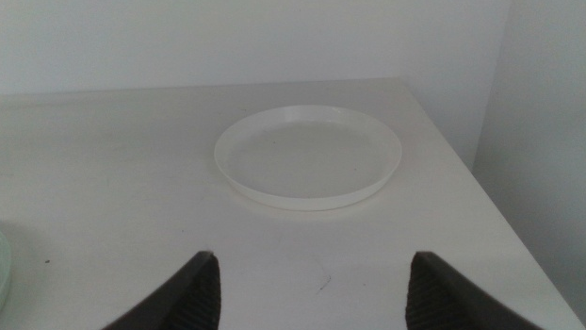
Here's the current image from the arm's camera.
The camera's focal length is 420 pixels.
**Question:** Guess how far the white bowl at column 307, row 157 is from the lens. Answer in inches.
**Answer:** 17.4 inches.

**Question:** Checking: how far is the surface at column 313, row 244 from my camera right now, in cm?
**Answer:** 33.4 centimeters.

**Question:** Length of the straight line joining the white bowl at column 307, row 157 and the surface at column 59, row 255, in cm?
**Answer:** 23.9 centimeters.

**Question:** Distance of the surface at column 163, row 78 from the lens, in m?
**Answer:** 0.611 meters.

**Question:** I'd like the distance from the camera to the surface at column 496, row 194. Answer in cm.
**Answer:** 63.6 centimeters.

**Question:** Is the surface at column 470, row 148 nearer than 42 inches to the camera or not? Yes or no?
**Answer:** Yes.

